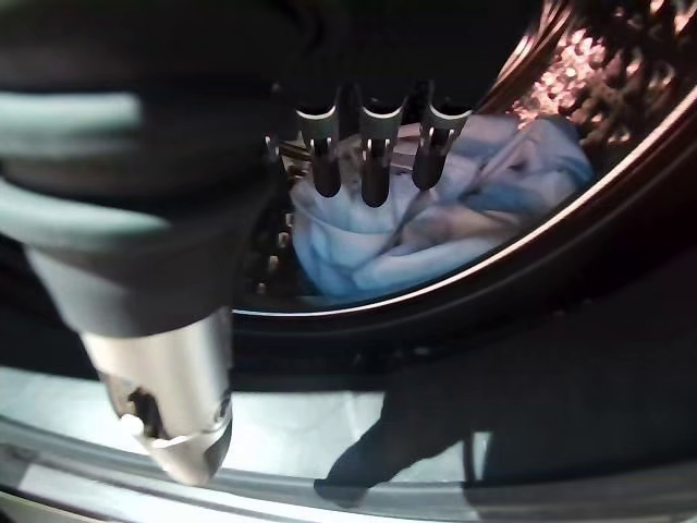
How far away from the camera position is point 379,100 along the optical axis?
0.11 meters

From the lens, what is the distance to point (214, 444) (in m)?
0.08

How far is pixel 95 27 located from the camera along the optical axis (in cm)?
3.8

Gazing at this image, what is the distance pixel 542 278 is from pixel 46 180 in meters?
0.19

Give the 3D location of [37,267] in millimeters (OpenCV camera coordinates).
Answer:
(-46, -2, 54)

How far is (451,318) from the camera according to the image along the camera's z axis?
7.53 inches

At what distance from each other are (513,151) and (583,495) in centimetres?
27.2

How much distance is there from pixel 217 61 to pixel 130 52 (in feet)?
0.04

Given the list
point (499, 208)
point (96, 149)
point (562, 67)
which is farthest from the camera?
point (562, 67)

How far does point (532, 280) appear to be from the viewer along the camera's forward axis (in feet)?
0.56

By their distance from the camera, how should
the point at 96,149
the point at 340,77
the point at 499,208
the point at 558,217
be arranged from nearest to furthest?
1. the point at 96,149
2. the point at 340,77
3. the point at 558,217
4. the point at 499,208

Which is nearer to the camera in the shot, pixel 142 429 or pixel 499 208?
pixel 142 429

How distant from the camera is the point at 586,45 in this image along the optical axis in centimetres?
36.5

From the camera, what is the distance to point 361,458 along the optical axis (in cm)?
16.2

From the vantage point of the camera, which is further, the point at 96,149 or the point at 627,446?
the point at 627,446

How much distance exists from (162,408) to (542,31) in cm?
54.8

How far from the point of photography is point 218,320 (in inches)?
2.68

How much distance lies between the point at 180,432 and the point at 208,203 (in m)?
0.05

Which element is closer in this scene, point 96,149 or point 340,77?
point 96,149

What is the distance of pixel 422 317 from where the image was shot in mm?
193

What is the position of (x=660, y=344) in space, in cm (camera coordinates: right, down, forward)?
(13.0, 2.6, 13.5)

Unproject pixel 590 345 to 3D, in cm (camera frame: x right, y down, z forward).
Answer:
(11.5, 3.0, 15.3)

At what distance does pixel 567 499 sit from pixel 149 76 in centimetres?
16.5
